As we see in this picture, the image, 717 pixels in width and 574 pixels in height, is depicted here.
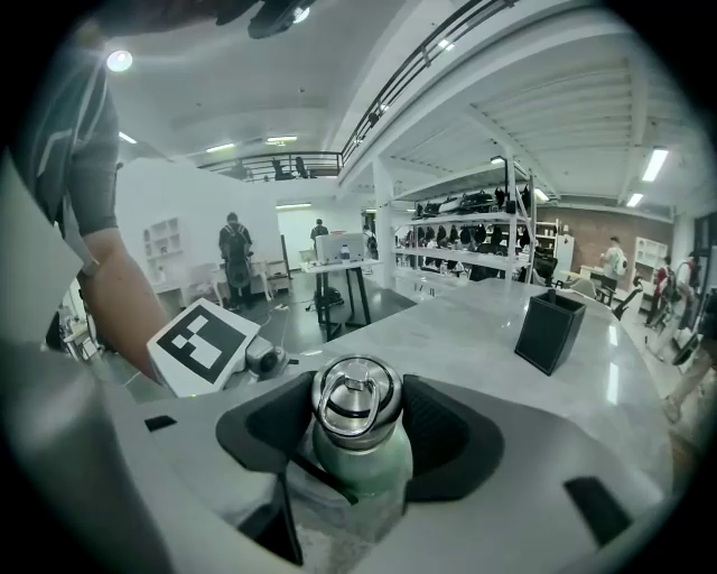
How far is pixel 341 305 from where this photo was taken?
2.551 metres

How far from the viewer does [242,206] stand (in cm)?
268.9

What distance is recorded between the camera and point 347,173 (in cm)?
365.9

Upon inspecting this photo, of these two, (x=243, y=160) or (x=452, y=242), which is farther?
(x=243, y=160)

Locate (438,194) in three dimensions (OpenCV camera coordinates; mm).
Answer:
(1106, -1390, 2049)

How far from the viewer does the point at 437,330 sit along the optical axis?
39.5cm

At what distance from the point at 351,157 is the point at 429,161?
1.706 metres

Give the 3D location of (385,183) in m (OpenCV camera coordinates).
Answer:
(0.456, -1.906, 2.604)

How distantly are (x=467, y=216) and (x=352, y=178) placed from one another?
3.222 metres

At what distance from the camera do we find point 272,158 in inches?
154.37

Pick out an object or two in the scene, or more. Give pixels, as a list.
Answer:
- steel lid (357, 403)
- black square holder (548, 327)

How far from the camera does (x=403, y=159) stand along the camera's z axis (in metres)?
2.967

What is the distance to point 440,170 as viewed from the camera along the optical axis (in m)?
3.328

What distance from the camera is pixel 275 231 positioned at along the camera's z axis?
309.7 centimetres

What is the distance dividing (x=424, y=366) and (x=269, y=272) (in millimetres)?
3489

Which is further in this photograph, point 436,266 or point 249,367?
point 436,266

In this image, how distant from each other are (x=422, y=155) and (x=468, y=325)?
3.769m

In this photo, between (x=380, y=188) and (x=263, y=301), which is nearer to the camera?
(x=380, y=188)
